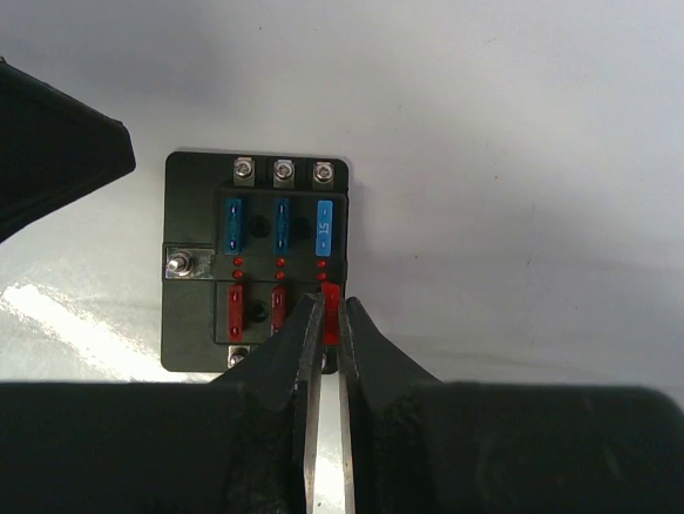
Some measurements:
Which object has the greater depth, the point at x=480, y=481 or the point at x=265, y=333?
The point at x=265, y=333 lies farther out.
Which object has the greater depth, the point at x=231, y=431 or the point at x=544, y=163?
The point at x=544, y=163 lies farther out.
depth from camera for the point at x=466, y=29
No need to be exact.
About 19 cm from the camera.
